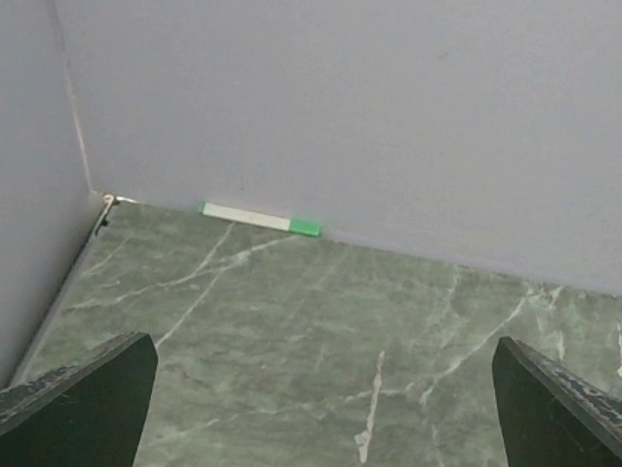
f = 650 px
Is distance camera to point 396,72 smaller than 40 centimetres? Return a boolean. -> false
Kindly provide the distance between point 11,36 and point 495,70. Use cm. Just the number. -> 36.1
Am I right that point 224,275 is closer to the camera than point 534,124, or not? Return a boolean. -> false
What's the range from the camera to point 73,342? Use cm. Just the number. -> 54.5
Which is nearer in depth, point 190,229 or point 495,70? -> point 495,70
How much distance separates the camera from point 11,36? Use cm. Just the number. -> 49.0
